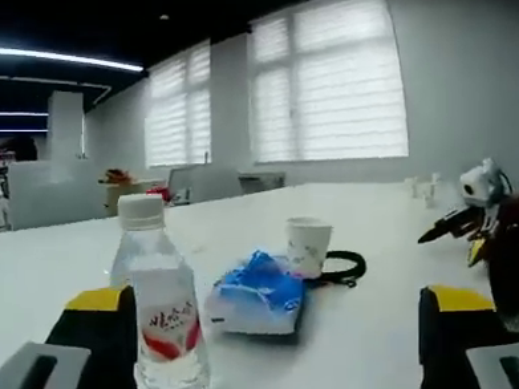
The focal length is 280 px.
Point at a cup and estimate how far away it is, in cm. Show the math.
Position in the image: (308, 234)
Endpoints: (288, 247), (327, 247)
Span in pixels = 327 - 288 = 39 px
Real span ≈ 5.6 cm
Distance from the camera = focal length × real span / span in pixels = 280 × 5.6 / 39 = 40.2 cm
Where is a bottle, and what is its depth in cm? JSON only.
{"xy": [173, 368], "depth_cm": 14.5}
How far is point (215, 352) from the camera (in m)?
0.241
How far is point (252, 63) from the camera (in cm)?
321.1
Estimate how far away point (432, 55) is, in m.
2.178
